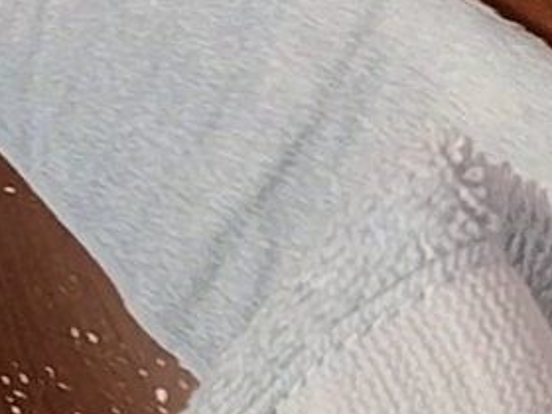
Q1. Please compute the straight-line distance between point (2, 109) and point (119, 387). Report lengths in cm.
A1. 14.0 centimetres

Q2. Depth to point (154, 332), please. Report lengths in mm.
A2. 242 millimetres

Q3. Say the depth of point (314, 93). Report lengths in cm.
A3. 21.9 centimetres

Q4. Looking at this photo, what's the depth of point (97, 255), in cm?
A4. 25.7 centimetres

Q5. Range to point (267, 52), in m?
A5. 0.228 metres

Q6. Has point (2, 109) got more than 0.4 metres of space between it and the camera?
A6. no

